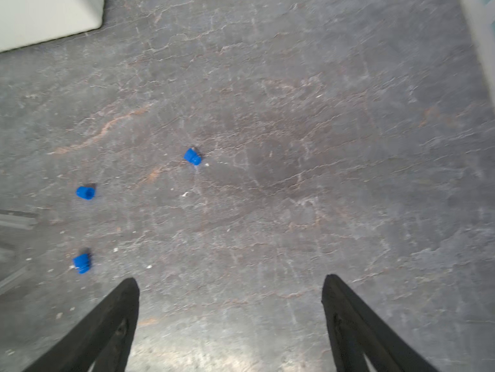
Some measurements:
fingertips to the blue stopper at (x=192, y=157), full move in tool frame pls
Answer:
The TCP reaches the blue stopper at (x=192, y=157) after a tool-frame translation of 4.9 centimetres left, 2.6 centimetres down and 20.5 centimetres forward.
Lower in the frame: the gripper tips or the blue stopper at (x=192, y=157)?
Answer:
In the frame, the gripper tips appear lower than the blue stopper at (x=192, y=157).
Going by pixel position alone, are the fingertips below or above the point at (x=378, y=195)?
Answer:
In the camera image, the fingertips are below the point at (x=378, y=195).
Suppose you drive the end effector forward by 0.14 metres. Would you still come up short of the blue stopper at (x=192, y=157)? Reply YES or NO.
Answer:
YES
